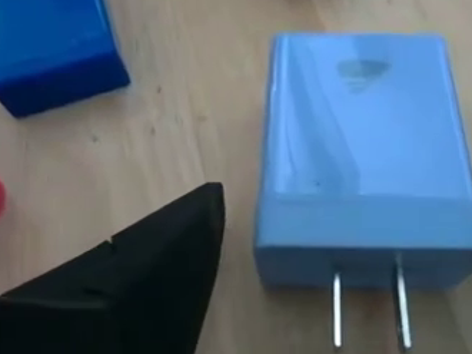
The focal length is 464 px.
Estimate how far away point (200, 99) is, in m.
0.14
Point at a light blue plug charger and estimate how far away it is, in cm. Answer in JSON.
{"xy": [363, 149], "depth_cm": 9.5}
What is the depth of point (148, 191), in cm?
11.9
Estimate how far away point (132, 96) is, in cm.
13.6
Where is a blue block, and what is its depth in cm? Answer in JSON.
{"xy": [49, 20], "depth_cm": 13.1}
